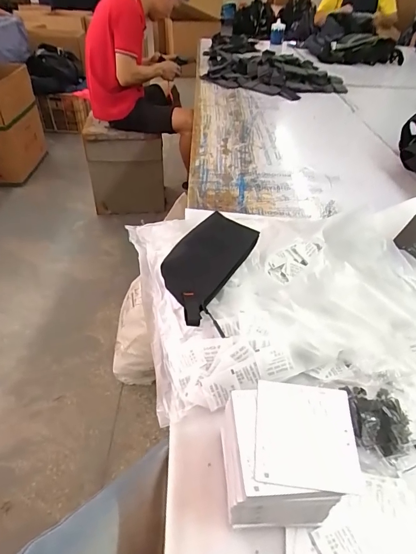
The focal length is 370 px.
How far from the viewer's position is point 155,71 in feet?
6.703

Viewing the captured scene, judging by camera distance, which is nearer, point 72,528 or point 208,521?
point 208,521

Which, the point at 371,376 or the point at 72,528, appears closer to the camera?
the point at 72,528

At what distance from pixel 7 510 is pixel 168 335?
916 mm

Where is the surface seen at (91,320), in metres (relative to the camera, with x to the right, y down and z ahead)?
(-0.489, 0.185, 1.568)

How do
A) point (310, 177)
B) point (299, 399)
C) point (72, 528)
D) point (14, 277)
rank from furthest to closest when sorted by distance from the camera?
point (14, 277)
point (310, 177)
point (72, 528)
point (299, 399)

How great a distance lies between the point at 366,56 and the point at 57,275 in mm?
2260

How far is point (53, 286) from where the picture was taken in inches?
64.48

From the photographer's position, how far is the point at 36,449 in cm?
115.4

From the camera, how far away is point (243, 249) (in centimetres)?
54.5

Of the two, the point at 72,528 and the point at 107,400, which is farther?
the point at 107,400

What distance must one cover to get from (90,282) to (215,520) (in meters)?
1.456

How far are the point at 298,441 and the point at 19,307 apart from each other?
151.4 centimetres

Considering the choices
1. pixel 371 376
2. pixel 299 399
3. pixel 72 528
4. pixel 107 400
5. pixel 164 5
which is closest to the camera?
pixel 299 399

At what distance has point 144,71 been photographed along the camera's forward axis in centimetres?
188.3

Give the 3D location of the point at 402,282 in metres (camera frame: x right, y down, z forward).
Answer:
(0.319, 0.008, 0.611)

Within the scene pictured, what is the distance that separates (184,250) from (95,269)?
1326mm

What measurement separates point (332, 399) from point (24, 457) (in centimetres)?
111.8

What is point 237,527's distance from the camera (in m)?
0.352

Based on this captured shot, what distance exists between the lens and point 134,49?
1.774 metres

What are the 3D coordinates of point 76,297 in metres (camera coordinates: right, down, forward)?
(-0.577, 0.091, 1.637)

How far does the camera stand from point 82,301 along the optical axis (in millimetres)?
1633

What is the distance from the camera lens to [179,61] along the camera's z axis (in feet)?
7.156
